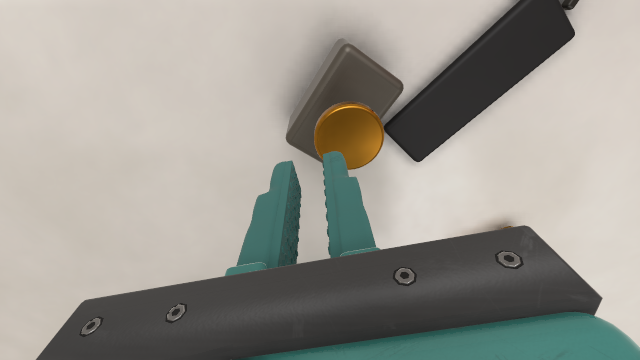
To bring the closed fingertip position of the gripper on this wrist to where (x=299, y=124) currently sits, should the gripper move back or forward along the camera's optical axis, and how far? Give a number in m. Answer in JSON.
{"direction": "forward", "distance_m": 0.190}

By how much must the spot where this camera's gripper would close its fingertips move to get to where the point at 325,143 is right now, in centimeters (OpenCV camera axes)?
(1.0, -3.2, 12.3)

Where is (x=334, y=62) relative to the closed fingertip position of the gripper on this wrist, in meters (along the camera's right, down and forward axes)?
(0.021, -0.126, 0.157)

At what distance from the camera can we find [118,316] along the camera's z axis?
0.065 m

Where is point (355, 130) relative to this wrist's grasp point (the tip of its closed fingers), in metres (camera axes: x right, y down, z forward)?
(0.039, -0.044, 0.116)

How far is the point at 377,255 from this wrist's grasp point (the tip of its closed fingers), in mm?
93

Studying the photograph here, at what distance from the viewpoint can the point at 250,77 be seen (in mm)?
398

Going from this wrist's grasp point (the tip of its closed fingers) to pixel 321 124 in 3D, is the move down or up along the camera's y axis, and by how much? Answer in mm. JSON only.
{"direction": "up", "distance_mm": 49}

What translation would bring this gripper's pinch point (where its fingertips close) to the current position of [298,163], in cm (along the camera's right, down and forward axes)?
(-3.2, -2.4, 31.7)

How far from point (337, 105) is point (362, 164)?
6.6cm

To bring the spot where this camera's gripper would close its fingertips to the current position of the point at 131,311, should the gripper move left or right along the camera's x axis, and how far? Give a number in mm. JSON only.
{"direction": "left", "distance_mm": 39}

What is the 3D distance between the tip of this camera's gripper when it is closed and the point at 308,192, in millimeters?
349

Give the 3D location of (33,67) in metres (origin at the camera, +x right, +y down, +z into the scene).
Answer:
(-0.396, -0.155, 0.385)

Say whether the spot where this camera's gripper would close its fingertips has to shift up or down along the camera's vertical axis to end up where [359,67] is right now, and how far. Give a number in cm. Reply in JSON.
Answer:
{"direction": "up", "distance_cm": 12.1}

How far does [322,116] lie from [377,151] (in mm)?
66

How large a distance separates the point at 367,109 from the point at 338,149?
48mm

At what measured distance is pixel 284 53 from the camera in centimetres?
38.3

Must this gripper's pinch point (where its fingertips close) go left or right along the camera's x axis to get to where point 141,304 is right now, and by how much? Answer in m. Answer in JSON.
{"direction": "left", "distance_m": 0.038}

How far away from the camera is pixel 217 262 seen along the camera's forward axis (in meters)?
0.585

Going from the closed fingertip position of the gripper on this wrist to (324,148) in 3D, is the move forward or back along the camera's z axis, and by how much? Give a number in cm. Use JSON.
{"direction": "forward", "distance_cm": 12.5}
